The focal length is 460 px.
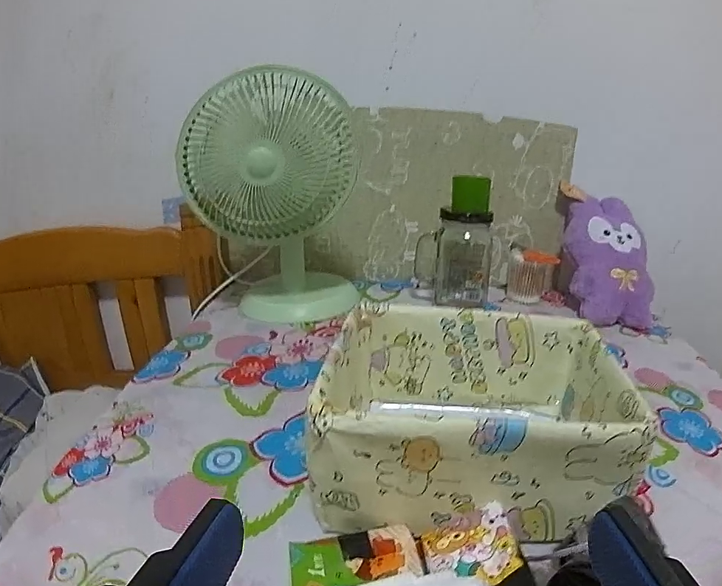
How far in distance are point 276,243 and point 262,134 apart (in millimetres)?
140

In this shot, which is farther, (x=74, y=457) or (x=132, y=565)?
(x=74, y=457)

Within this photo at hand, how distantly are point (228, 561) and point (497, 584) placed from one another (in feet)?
0.491

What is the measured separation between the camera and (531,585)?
0.168 meters

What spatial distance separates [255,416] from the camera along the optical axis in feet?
1.271

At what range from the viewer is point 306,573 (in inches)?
8.07

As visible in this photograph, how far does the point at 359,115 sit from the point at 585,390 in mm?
538

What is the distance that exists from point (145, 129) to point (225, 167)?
34.7cm

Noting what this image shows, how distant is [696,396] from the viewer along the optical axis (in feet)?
1.301

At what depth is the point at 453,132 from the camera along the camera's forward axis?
26.39 inches

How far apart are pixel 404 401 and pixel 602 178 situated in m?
0.541

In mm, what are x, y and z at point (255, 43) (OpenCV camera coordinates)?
(-179, -409, 646)

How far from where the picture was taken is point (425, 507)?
23.5cm

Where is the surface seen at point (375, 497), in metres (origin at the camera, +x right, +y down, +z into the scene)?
(0.007, 0.113, 0.235)

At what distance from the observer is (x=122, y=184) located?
734 millimetres

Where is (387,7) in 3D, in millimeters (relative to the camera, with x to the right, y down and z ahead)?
(25, -455, 612)

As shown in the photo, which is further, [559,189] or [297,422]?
[559,189]

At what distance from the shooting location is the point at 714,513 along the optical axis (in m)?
0.237

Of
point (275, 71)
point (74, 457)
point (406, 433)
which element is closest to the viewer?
point (406, 433)

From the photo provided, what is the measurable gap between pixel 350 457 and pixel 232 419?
195 mm

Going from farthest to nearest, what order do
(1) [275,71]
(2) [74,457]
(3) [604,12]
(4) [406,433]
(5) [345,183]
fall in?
(3) [604,12]
(5) [345,183]
(1) [275,71]
(2) [74,457]
(4) [406,433]

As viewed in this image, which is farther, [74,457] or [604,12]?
[604,12]

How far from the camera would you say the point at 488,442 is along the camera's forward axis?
0.698 ft
